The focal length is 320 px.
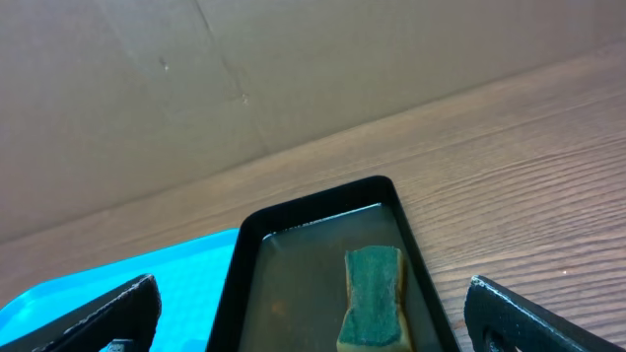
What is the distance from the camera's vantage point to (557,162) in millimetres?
351

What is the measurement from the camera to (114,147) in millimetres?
643

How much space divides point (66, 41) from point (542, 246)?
0.731m

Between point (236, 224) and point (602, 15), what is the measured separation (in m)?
0.687

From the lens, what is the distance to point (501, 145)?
41.2cm

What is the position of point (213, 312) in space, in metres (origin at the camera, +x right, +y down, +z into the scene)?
(-0.106, 0.145, 0.339)

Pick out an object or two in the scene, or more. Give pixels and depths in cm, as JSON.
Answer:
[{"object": "sponge", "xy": [373, 294], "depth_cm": 25.6}]

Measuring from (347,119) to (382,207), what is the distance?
28.7 centimetres

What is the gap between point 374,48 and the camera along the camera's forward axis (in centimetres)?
55.8

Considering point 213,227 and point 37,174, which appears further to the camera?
point 37,174

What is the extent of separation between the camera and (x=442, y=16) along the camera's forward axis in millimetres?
531

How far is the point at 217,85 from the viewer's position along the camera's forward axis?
0.585m

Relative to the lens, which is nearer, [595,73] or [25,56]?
[595,73]

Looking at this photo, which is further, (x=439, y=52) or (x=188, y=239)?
(x=439, y=52)

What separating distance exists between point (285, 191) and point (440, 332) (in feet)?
1.045

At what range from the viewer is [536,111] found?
1.465 ft

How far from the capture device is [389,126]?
0.569 m

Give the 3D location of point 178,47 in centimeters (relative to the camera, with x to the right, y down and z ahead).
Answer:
(-23.2, -22.2, 54.8)
